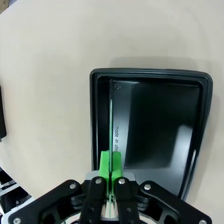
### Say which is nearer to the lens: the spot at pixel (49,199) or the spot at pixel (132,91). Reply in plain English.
Of the spot at pixel (49,199) and the spot at pixel (132,91), the lower depth value goes to the spot at pixel (49,199).

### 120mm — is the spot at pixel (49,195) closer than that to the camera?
Yep.

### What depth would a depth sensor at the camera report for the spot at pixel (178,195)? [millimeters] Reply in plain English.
The spot at pixel (178,195) lies at roughly 195mm from the camera.

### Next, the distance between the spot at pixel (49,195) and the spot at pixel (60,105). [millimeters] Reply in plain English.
The 3D distance between the spot at pixel (49,195) and the spot at pixel (60,105) comes to 219mm.

